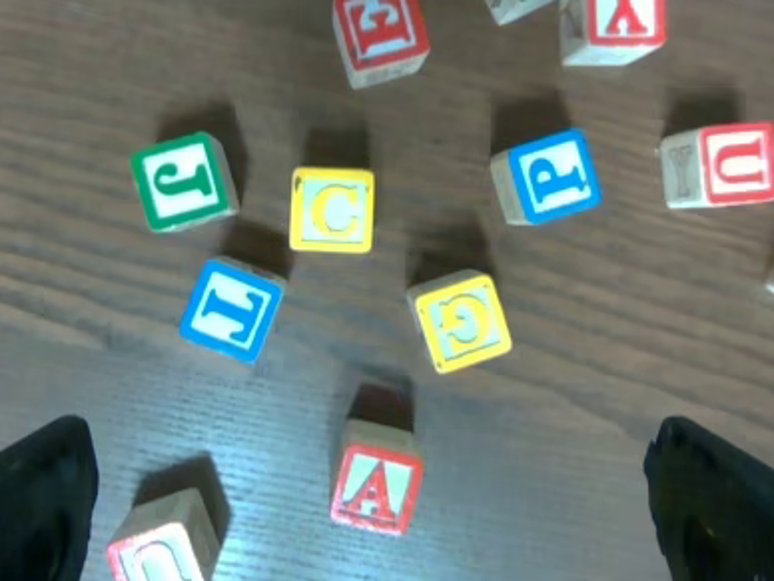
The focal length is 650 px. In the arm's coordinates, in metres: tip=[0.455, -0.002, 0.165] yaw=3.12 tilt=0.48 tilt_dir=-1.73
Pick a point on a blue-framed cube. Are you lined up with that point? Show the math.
Blue-framed cube: pixel (543, 172)
Spot straight below the gripper: (333, 315)
Offset right in the image: about 0.076 m
Offset up in the image: about 0.057 m
Image right, in the arm's axes = (cos(yaw), sin(yaw)) = (cos(3.12), sin(3.12)) = (-1.000, 0.022)
Image up, in the arm's axes = (-sin(yaw), cos(yaw)) = (-0.022, -1.000)
Move = offset right * image right + offset up * image up = 0.076 * (-1.000, 0.022) + 0.057 * (-0.022, -1.000) = (-0.077, -0.055) m
Goal = tip + move = (0.455, -0.002) + (-0.077, -0.055) = (0.378, -0.057) m
Length of the move = sqrt((-0.077)^2 + (-0.055)^2) = 0.095 m
Lined up (within 0.02 m)? 0.095 >= 0.02, so no
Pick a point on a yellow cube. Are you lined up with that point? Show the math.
Yellow cube: pixel (457, 312)
Spot straight below the gripper: (333, 315)
Offset right in the image: about 0.045 m
Offset up in the image: about 0.005 m
Image right, in the arm's axes = (cos(yaw), sin(yaw)) = (cos(3.12), sin(3.12)) = (-1.000, 0.022)
Image up, in the arm's axes = (-sin(yaw), cos(yaw)) = (-0.022, -1.000)
Move = offset right * image right + offset up * image up = 0.045 * (-1.000, 0.022) + 0.005 * (-0.022, -1.000) = (-0.045, -0.004) m
Goal = tip + move = (0.455, -0.002) + (-0.045, -0.004) = (0.410, -0.006) m
Length of the move = sqrt((-0.045)^2 + (-0.004)^2) = 0.045 m
Lined up (within 0.02 m)? 0.045 >= 0.02, so no
